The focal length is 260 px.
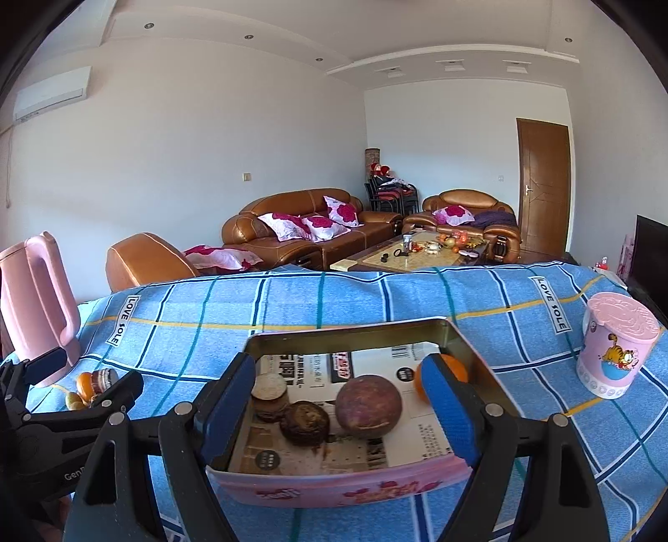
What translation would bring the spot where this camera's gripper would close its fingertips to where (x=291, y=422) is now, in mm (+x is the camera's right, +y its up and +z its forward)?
(-35, -64, 40)

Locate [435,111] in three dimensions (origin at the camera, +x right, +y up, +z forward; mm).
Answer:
(1623, 2879, 3257)

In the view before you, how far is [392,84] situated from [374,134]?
1.070 metres

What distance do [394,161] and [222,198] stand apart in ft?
9.876

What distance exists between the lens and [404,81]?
3241mm

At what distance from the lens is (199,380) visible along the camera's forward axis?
23.3 cm

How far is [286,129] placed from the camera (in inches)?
107.14

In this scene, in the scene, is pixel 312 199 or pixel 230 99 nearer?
pixel 230 99

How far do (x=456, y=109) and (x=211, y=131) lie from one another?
3.602 metres

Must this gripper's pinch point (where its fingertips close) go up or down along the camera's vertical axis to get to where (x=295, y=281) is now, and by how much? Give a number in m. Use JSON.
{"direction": "up", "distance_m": 0.044}

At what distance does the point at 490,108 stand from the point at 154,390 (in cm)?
464.2

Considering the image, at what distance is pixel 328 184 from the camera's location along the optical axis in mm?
3514

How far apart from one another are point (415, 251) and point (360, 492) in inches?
68.65

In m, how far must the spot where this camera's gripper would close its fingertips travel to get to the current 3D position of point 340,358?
0.132

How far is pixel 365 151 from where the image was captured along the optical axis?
410.9 cm

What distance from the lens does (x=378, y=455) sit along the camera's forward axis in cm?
15.7

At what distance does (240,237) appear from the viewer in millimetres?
2235

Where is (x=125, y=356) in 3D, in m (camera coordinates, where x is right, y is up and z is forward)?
(-0.293, -0.096, 0.256)

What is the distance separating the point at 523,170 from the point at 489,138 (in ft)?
2.389

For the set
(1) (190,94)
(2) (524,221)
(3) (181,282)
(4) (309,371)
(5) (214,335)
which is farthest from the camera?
(2) (524,221)

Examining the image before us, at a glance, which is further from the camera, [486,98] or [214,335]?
[486,98]

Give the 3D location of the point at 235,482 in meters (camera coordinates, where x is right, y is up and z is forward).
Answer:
(-0.056, -0.109, 0.104)

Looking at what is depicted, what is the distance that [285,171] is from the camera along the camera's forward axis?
288.3 cm

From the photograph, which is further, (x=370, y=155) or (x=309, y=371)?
(x=370, y=155)

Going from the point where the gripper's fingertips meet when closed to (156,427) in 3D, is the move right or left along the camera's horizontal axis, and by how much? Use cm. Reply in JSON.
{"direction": "left", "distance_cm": 6.3}

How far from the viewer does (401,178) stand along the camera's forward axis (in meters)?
4.008

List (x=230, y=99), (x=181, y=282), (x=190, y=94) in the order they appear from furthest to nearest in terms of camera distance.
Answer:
(x=230, y=99), (x=190, y=94), (x=181, y=282)
